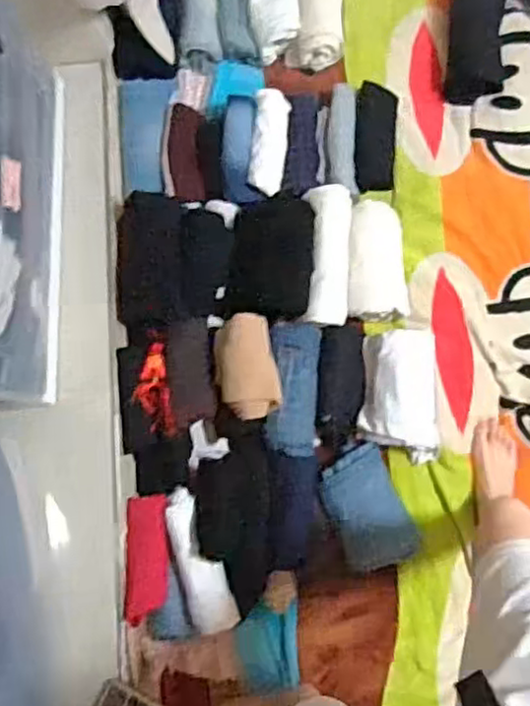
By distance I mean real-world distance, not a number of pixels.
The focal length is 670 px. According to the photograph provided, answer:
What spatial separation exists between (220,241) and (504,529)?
2.439 feet

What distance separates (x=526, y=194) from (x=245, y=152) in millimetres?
577

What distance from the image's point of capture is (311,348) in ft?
4.226

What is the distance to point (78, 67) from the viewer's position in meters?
1.310

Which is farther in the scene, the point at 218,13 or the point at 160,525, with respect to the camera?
the point at 218,13

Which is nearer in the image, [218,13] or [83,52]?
[83,52]

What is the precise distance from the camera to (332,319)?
4.225ft

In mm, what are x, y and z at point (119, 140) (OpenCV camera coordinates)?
(-294, -434, 1342)

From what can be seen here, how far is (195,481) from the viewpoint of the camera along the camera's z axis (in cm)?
129.8

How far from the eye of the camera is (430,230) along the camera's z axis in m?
1.354

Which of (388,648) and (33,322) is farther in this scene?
(388,648)

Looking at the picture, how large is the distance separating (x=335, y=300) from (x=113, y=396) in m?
0.456

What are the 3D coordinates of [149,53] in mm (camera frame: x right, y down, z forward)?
(-238, -618, 1347)

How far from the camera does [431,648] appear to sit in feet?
4.105

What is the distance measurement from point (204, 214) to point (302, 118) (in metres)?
0.293

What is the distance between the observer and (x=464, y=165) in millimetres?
1363

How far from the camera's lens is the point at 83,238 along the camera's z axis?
4.242ft

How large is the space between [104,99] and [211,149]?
0.234m

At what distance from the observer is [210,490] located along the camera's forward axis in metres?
1.301

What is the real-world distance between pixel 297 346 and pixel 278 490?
0.901 feet

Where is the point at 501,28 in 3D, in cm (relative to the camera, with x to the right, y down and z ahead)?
(50.6, -69.6, 137.9)
